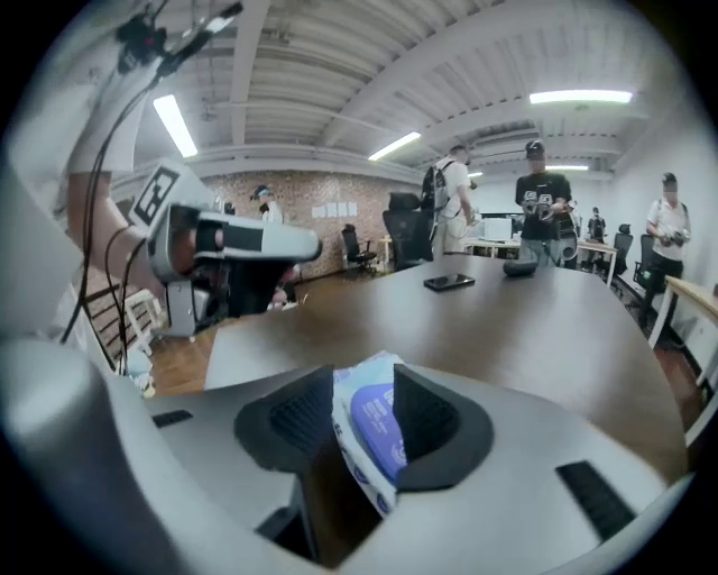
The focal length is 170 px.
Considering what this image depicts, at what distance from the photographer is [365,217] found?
4242 millimetres

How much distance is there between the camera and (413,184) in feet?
16.501

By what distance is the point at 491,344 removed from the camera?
232mm

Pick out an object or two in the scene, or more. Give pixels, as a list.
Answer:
- pack (376, 432)

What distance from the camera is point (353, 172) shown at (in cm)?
369.5

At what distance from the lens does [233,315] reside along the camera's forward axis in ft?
0.532

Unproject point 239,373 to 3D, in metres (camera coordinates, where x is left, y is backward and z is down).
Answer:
(0.201, -0.226, 0.151)

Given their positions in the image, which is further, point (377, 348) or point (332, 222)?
point (332, 222)

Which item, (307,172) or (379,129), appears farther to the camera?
(307,172)

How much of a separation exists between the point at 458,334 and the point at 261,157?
3.942m

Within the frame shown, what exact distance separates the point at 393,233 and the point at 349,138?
317.3 cm

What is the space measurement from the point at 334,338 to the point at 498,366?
27.5cm

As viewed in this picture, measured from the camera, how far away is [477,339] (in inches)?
9.83

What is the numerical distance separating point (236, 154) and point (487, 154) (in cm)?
519.7

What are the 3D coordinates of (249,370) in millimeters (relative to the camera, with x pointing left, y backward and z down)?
(185, -235, 147)

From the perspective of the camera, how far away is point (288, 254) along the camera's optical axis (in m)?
0.127

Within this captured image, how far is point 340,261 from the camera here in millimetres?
4087

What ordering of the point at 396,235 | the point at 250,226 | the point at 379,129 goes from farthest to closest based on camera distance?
the point at 379,129
the point at 396,235
the point at 250,226
